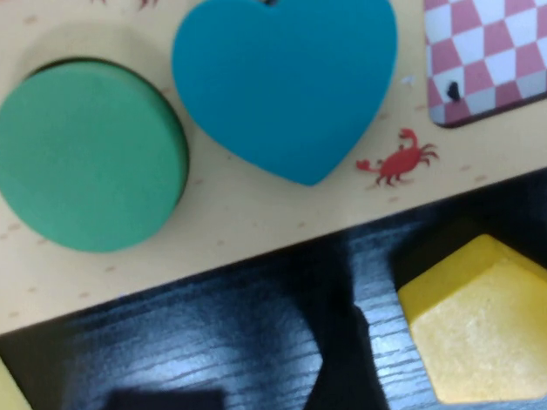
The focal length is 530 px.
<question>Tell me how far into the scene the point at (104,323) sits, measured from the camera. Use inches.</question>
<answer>~4.8 inches</answer>
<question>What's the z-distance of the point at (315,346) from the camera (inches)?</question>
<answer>~4.8 inches</answer>
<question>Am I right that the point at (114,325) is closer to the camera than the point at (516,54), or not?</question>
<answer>nope</answer>
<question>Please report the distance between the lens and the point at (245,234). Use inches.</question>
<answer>~4.1 inches</answer>
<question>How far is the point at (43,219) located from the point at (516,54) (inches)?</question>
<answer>~3.5 inches</answer>
